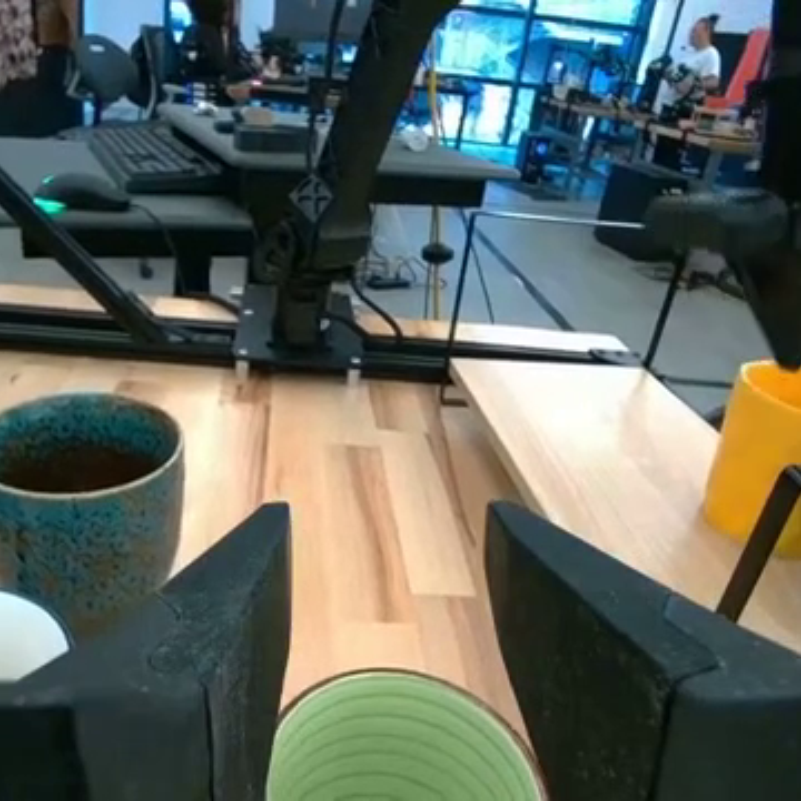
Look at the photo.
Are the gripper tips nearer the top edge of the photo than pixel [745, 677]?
yes

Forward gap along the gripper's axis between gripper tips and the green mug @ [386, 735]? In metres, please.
0.102

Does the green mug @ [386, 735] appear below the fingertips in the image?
yes

